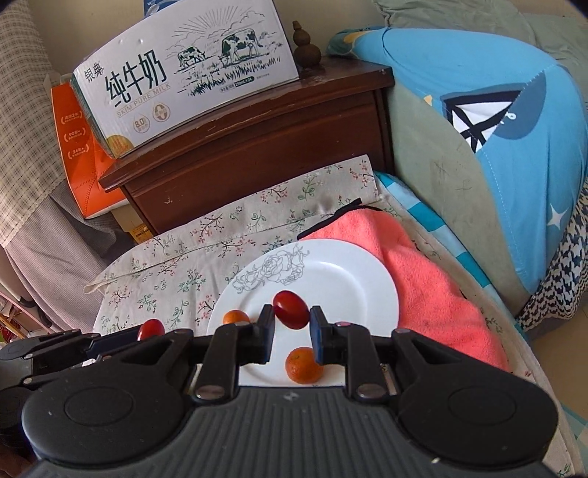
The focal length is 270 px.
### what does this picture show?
it shows a gripper holding a small red item over a plate on a cloth-covered table, in a room with wooden furniture and bedding-like fabric.

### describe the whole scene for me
a black gripper is reaching over a table with a patterned cloth, holding a small shiny red item above a round plate with small orange items on it. a folded pinkish cloth lies next to the plate. behind it there's a dark wooden piece of furniture with a big printed box on top, and some blue patterned fabric is off to the right.

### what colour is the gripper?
the gripper is black.

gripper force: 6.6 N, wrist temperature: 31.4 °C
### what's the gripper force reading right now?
6.6 N

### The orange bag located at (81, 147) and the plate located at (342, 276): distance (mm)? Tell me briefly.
The distance is about 601 mm.

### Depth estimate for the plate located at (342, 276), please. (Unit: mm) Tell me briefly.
The depth is 288 mm.

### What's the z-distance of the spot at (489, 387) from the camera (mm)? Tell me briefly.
Depth: 48 mm.

